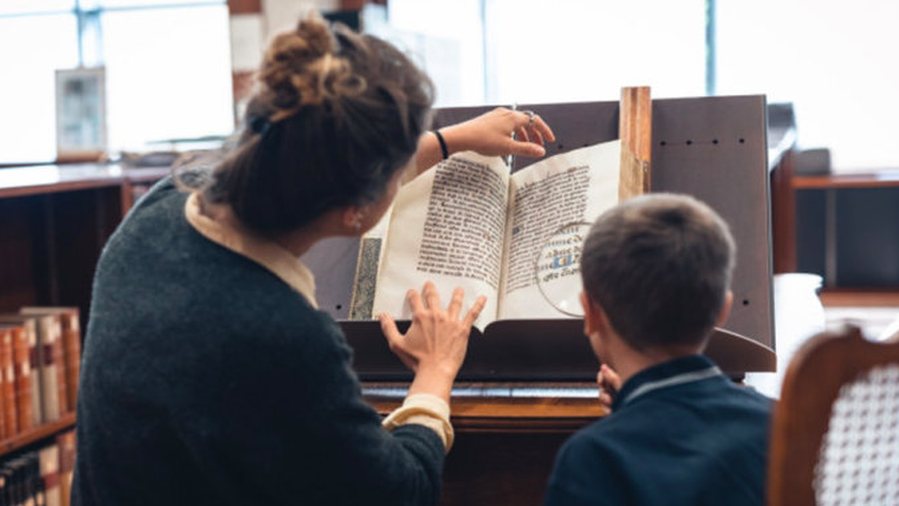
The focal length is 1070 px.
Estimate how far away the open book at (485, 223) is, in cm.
144.4
